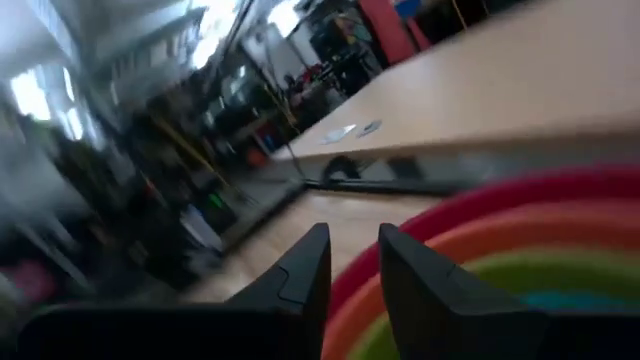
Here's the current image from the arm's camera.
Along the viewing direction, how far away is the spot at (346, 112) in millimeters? I'd estimate 1266mm.
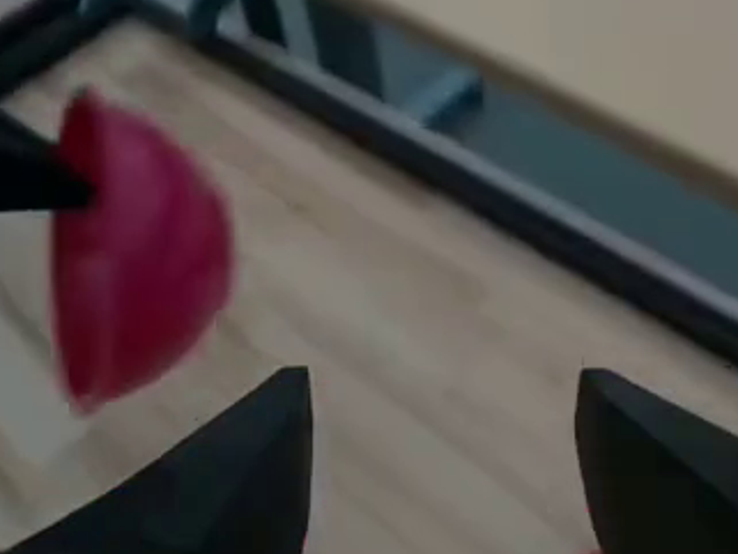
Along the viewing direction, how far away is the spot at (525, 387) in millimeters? I'd estimate 411mm.
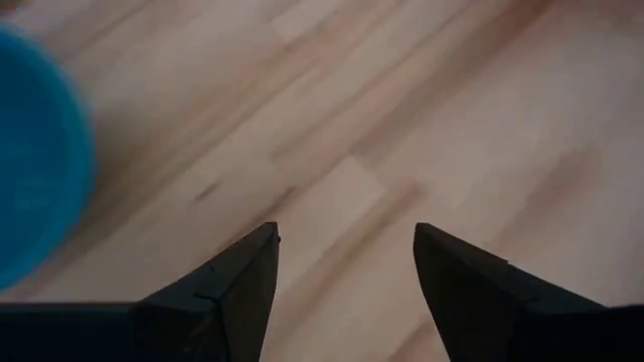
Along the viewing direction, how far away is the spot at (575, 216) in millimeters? I'd estimate 285mm.
